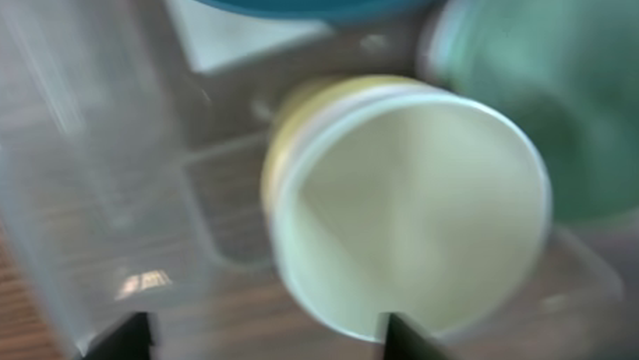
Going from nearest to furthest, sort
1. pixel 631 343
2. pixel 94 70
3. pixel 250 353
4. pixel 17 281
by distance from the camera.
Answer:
pixel 94 70
pixel 17 281
pixel 250 353
pixel 631 343

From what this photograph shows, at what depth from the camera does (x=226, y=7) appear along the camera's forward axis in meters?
0.154

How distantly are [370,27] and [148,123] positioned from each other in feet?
0.409

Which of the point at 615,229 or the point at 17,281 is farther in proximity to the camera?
the point at 615,229

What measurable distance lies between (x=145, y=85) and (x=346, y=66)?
104 millimetres

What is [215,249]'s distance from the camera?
0.260m

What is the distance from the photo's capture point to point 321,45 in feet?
0.757

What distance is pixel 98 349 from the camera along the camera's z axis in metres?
0.070

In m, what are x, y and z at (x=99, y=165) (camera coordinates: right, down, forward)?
(-0.119, -0.008, 0.234)

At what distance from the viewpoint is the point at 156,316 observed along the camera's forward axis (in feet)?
0.881

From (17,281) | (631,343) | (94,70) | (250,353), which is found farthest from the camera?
(631,343)

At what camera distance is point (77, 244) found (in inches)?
9.69

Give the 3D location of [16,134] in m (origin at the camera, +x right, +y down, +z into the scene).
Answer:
(-0.160, -0.024, 0.221)

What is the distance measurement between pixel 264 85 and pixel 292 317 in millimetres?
144

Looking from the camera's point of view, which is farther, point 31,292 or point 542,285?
point 542,285

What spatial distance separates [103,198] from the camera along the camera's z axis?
0.240 m

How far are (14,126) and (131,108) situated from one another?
63 millimetres

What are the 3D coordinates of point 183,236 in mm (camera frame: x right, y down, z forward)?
(-78, 32, 254)

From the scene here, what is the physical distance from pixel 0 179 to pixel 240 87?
0.140 metres

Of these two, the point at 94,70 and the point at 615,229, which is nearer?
the point at 94,70

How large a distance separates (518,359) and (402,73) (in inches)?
8.35

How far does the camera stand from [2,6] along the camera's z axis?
201mm

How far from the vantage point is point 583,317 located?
0.315 m
